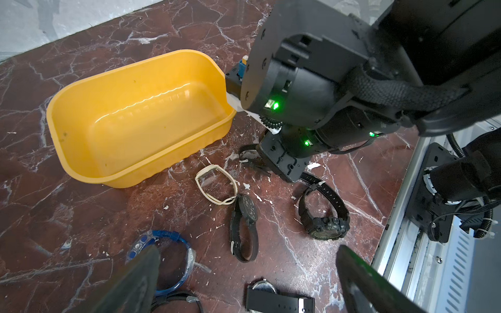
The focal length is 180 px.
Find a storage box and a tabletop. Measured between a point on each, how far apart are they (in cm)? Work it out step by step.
Storage box: pixel (121, 81), depth ≈ 28.5 cm
Tabletop: pixel (81, 216), depth ≈ 24.4 cm
Gap across the image ≈ 19.4 cm
Depth gap = 28.5 - 24.4 = 4.1 cm
Total distance = √(gap across the image² + depth gap²) = √(19.4² + 4.1²) = 19.8 cm
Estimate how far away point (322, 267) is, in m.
0.26
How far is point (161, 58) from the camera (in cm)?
29.7
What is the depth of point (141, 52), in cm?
38.4
